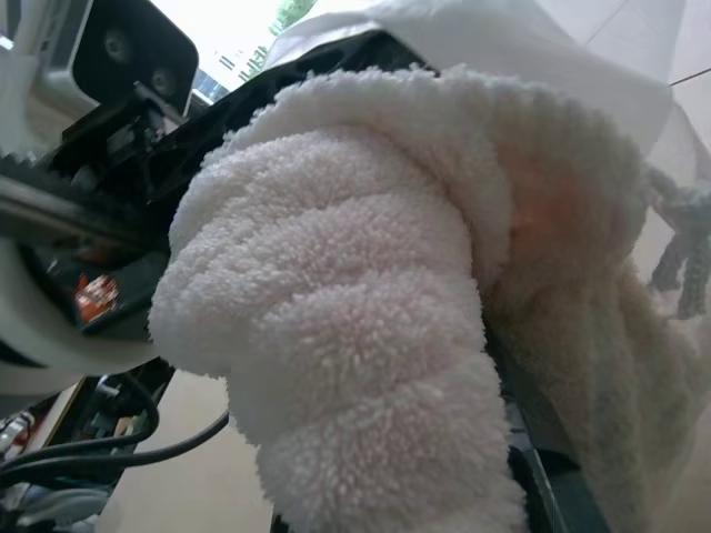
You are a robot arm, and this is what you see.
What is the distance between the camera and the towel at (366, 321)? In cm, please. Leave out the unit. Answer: 5.5
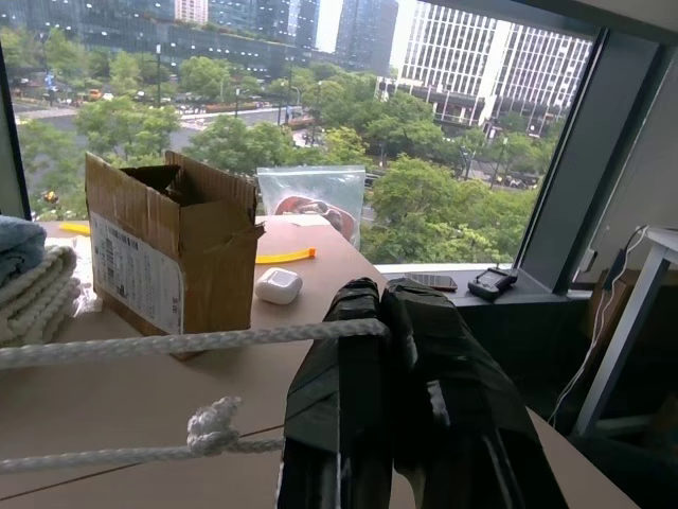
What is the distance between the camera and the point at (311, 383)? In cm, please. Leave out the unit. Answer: 6.4
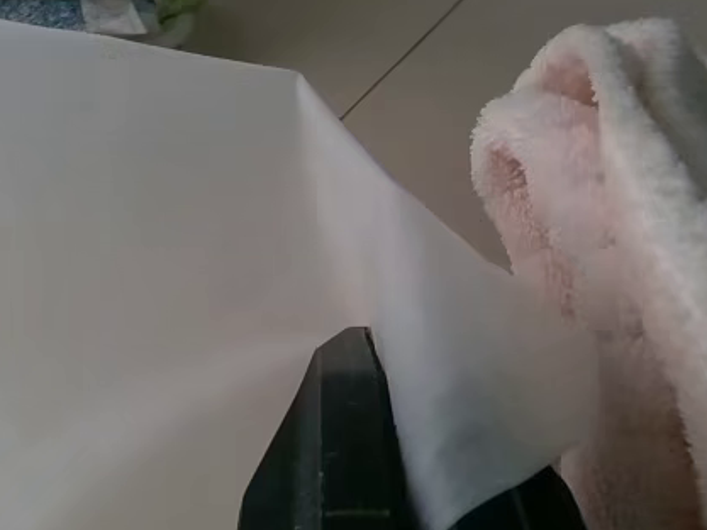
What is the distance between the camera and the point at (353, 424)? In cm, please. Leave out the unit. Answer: 6.5
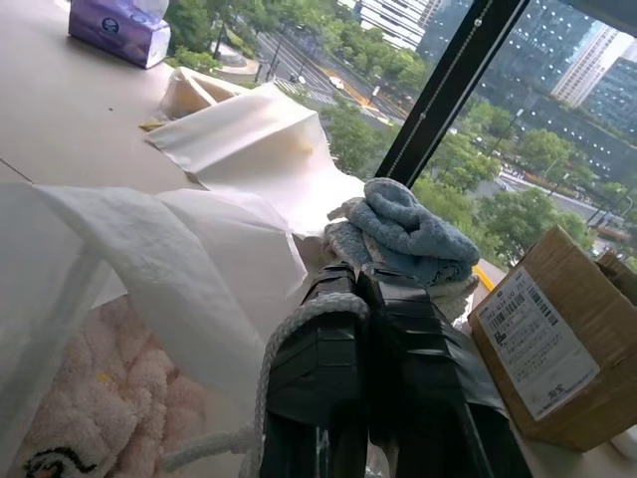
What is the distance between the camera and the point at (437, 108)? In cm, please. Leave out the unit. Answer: 55.2
